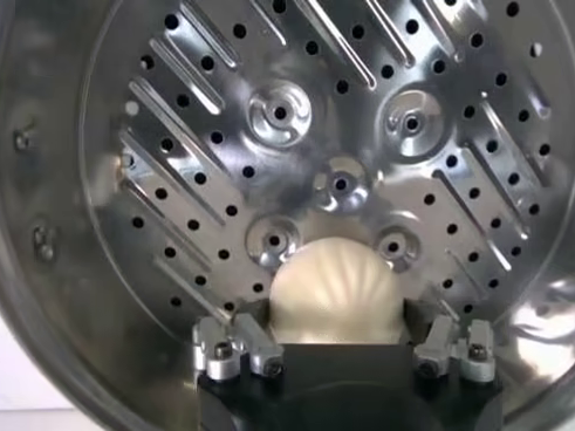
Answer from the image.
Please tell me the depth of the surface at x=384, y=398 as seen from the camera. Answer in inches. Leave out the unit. 5.0
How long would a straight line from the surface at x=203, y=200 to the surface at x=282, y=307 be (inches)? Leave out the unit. 3.1
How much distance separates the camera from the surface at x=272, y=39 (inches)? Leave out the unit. 7.6
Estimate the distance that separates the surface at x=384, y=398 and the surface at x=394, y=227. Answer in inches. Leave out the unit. 4.5
